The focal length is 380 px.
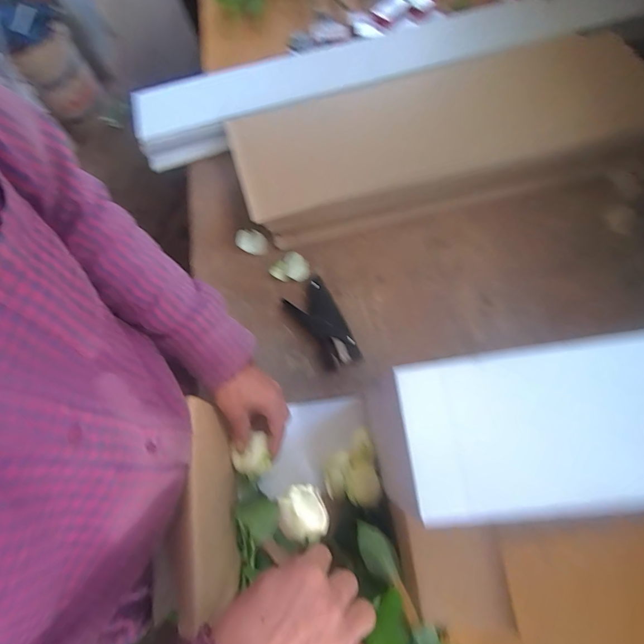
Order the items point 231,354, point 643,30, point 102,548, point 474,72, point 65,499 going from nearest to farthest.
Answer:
point 65,499, point 102,548, point 231,354, point 474,72, point 643,30

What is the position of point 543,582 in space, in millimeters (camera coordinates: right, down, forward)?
(280, 330, 475)

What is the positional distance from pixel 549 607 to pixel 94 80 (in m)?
2.13

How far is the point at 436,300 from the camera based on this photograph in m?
0.60

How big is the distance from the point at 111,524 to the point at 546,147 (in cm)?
75.2

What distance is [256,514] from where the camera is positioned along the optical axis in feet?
1.41

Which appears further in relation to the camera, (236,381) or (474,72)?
(474,72)

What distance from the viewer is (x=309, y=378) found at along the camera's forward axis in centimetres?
56.6

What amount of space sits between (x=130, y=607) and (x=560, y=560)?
51.4 centimetres

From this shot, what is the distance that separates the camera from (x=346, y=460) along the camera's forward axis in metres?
0.48

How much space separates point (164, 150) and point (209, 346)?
1.510 ft

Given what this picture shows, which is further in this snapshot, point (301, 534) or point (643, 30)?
point (643, 30)

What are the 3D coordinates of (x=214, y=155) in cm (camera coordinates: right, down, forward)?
(-19.2, -29.7, 67.1)

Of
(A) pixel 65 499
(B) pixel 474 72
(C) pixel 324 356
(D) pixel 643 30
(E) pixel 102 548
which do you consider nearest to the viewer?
(A) pixel 65 499

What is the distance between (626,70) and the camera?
606 millimetres

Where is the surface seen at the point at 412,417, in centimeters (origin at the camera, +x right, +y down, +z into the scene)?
(7.6, 8.0, 31.6)

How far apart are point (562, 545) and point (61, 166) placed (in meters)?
0.71

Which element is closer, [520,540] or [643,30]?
[520,540]

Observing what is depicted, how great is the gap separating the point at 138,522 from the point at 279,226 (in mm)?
448

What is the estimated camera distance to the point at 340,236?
631 millimetres

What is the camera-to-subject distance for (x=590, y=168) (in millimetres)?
632

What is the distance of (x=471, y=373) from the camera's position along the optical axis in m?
0.31

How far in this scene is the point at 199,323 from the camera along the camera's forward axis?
0.42m
